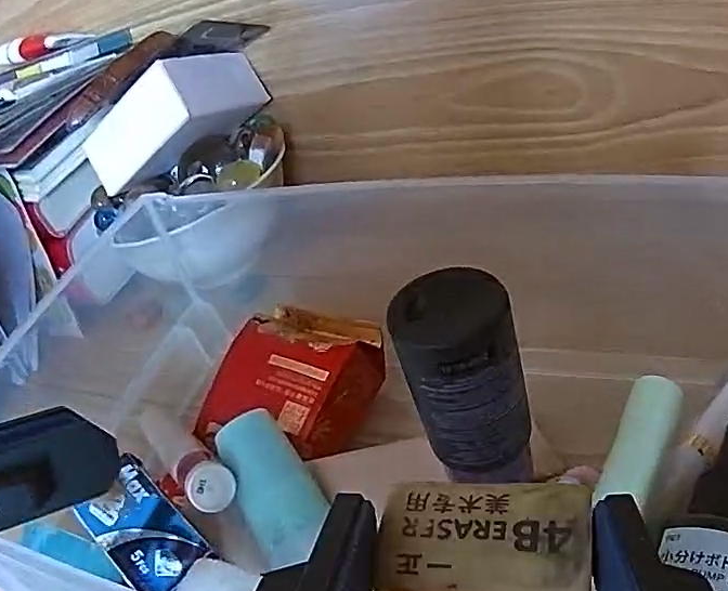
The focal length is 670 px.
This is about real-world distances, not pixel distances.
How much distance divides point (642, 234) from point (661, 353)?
5.1 centimetres

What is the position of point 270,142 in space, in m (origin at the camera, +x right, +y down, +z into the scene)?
(-0.048, -0.076, 0.325)

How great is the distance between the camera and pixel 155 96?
29.8 centimetres

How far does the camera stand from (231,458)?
7.96 inches

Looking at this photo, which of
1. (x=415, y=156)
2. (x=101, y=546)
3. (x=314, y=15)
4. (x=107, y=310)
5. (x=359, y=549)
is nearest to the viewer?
(x=359, y=549)

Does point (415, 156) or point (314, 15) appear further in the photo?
point (415, 156)

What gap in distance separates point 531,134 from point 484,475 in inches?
8.18

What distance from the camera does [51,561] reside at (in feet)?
0.445

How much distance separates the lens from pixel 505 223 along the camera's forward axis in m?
0.217

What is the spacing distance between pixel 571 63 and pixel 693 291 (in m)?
0.135

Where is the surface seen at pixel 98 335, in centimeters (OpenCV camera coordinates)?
(-10.8, 1.4, 25.5)

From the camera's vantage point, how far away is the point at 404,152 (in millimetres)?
349

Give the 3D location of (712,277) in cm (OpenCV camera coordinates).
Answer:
(11.2, -0.7, 19.6)

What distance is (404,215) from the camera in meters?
0.231

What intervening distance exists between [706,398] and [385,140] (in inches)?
8.41

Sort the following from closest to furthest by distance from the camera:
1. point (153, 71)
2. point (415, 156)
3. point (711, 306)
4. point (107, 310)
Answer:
point (711, 306), point (107, 310), point (153, 71), point (415, 156)

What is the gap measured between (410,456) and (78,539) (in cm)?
11.2

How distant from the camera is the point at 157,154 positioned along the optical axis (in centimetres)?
31.3

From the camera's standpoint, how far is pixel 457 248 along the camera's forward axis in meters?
0.231

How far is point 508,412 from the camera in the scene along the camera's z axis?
14.5 centimetres

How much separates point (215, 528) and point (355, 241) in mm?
114

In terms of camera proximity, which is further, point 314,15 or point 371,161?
point 371,161

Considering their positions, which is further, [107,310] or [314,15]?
[314,15]
